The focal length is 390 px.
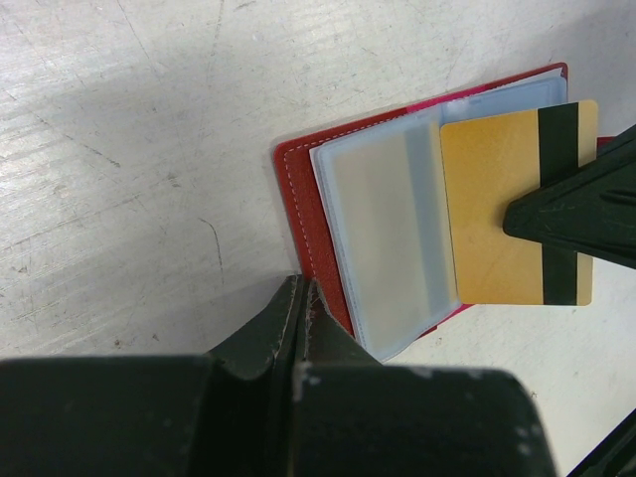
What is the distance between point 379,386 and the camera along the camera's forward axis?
0.106ft

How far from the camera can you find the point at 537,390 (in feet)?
0.823

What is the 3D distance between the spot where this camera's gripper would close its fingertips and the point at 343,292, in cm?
1.9

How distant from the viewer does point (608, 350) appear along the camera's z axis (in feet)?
0.929

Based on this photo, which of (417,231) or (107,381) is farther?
(417,231)

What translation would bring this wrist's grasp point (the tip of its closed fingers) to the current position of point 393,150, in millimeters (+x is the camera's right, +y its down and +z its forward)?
(35, -53, 2)

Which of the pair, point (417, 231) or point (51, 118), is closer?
point (51, 118)

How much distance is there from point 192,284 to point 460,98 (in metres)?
0.133

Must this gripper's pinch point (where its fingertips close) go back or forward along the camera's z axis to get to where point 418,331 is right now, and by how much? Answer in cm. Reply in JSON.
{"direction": "forward", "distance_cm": 2.8}

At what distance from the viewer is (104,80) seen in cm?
11.0

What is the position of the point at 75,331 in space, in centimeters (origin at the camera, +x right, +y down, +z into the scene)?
(-7.5, 2.8, 12.1)

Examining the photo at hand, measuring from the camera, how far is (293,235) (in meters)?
0.147

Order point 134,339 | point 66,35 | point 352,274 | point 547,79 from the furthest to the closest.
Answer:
point 547,79 > point 352,274 > point 134,339 > point 66,35

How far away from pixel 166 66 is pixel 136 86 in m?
0.011

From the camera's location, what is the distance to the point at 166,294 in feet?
0.430

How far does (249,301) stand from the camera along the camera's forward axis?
0.477ft

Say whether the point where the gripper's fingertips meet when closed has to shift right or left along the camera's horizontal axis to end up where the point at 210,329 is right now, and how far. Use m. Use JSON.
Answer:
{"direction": "left", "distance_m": 0.033}

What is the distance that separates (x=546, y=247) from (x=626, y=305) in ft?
0.600

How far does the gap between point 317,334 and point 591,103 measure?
128 mm

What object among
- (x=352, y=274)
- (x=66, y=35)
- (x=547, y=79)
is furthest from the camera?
(x=547, y=79)

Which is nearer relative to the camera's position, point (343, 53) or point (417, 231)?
point (343, 53)

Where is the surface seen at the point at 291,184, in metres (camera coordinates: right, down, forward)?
(-0.009, -0.021, 0.140)

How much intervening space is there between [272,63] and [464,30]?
3.46 inches

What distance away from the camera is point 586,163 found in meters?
0.142

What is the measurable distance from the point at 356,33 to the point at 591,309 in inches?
9.45

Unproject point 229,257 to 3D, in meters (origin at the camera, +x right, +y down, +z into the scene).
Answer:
(-0.031, 0.005, 0.138)

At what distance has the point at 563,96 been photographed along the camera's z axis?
0.189 m
